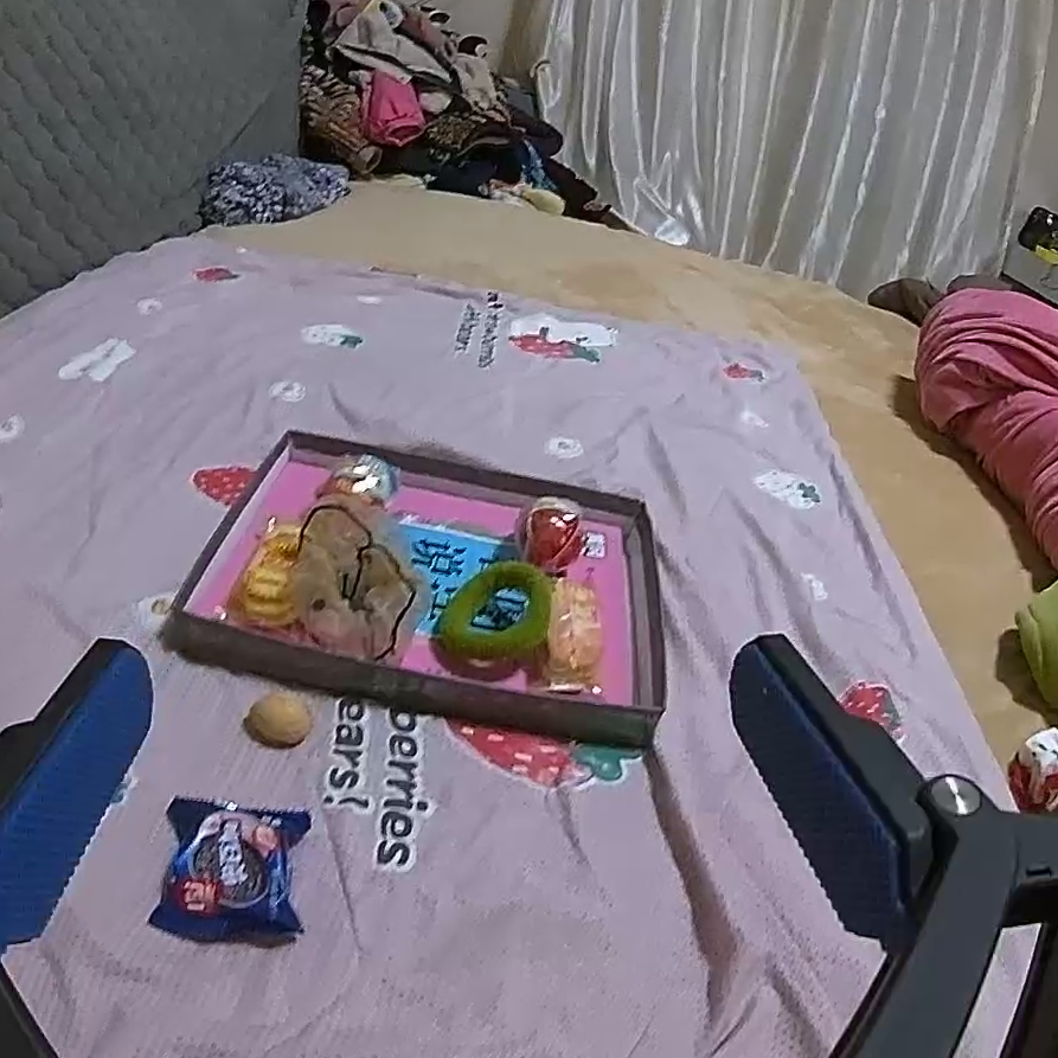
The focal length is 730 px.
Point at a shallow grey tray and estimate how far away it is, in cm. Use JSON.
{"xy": [418, 690], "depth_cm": 41.0}
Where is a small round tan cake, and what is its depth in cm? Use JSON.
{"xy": [279, 719], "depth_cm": 37.5}
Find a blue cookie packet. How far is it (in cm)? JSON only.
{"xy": [229, 871], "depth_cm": 27.8}
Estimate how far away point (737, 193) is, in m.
2.501
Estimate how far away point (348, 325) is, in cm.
87.7
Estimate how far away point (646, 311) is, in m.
1.152
